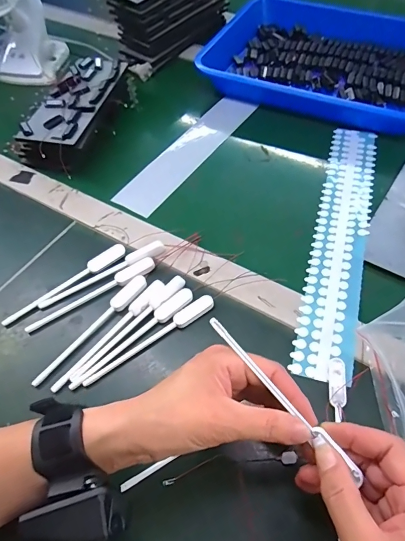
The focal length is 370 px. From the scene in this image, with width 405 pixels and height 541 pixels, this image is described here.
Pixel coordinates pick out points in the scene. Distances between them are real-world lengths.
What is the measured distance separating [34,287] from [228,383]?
11.32 inches

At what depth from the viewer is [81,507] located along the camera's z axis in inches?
9.05

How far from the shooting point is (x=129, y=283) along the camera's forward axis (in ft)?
1.332

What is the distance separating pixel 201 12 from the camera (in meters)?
0.677

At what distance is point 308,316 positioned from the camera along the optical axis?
371 mm

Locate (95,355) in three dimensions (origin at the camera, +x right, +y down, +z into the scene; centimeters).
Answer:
(-10.3, 8.3, 36.7)

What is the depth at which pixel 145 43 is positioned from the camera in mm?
634

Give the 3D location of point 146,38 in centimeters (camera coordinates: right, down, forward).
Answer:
(-8.7, -36.5, 63.0)

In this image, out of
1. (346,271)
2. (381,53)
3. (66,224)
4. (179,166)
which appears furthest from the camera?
(381,53)

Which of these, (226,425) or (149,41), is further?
(149,41)

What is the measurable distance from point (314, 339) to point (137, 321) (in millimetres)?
178

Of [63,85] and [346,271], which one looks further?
[63,85]

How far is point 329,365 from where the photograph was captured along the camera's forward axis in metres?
0.336

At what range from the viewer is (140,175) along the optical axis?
526 millimetres

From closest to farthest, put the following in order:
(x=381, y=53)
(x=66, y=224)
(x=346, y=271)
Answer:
(x=346, y=271) < (x=66, y=224) < (x=381, y=53)

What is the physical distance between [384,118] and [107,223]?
39.8cm

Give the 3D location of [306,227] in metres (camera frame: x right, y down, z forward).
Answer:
(0.125, -0.051, 0.443)

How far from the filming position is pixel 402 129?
51.5 cm

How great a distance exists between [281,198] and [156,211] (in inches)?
6.25

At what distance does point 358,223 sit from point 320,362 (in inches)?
7.35

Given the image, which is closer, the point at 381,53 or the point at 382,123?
the point at 382,123

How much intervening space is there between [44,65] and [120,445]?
68.0 centimetres

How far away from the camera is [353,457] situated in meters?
0.235
